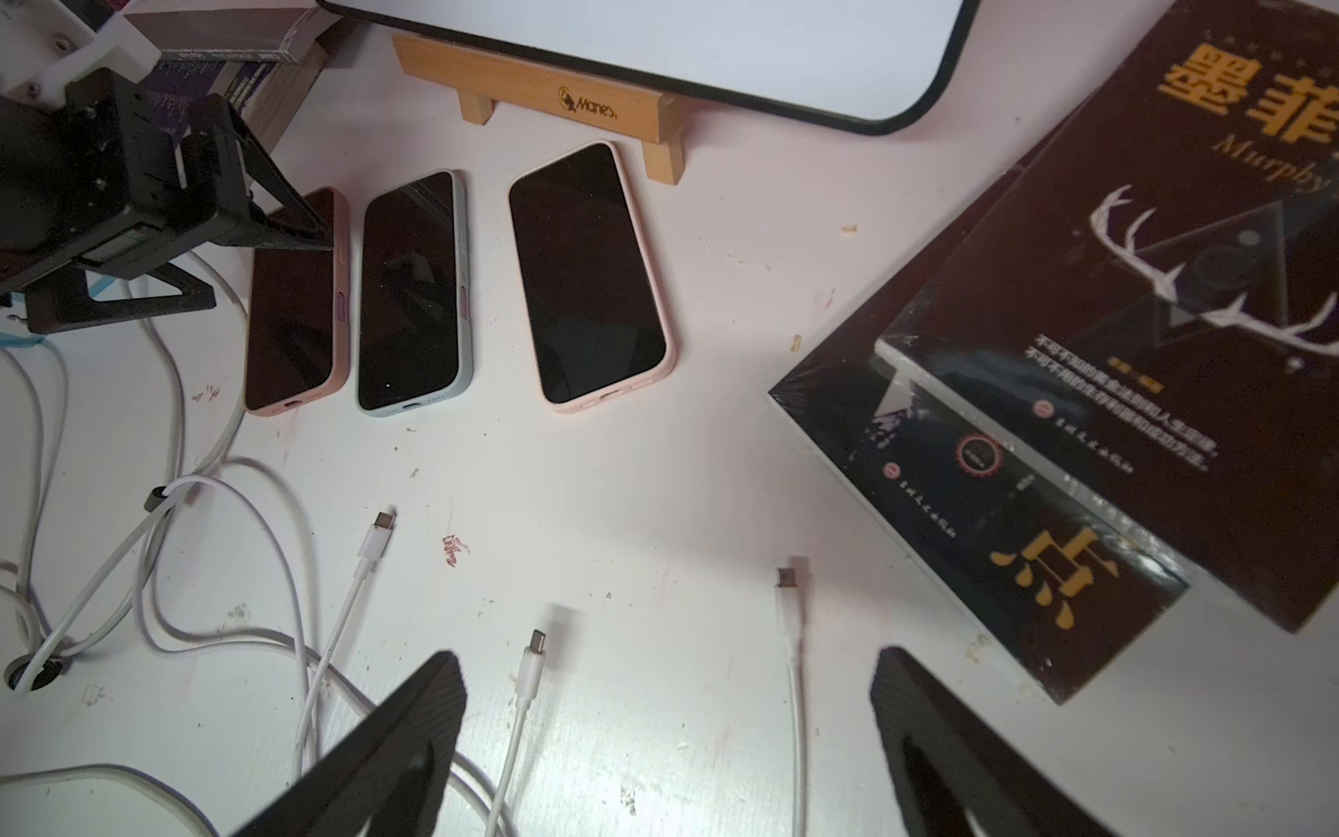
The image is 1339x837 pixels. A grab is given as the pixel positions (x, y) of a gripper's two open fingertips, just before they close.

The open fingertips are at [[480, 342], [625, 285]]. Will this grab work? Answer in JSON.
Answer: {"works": false, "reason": "finger_hits_object"}

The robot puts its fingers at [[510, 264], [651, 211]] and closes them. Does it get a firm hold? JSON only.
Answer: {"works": true}

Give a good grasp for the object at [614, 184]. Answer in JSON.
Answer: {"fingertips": [[515, 300], [660, 238]]}

